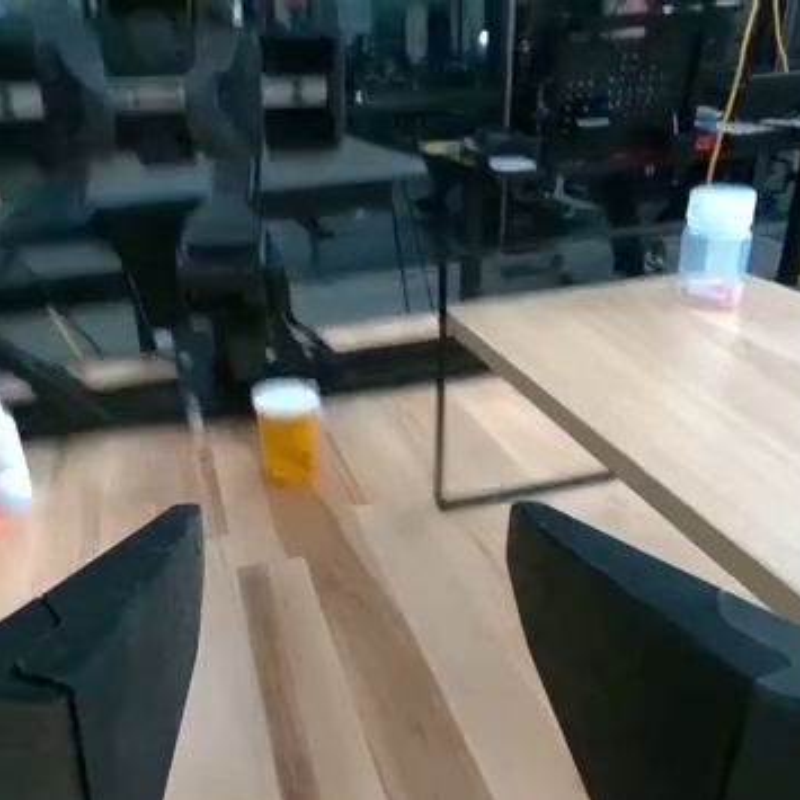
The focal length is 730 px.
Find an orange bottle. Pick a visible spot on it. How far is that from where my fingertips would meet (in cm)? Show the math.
Where the fingertips would meet: at (370, 530), depth ≈ 10.9 cm
Orange bottle: at (285, 429), depth ≈ 52.0 cm
Forward = object depth - fingertip depth = 52.0 - 10.9 = 41.1 cm
Right of the fingertips ≈ -2.1 cm
Down from the fingertips ≈ -0.2 cm
Straight-line distance = √(forward² + right² + down²) = √(41.1² + (-2.1)² + (-0.2)²) = 41.2 cm
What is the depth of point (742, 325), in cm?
37.6
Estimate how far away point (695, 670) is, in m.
0.06
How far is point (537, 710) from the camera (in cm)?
34.4
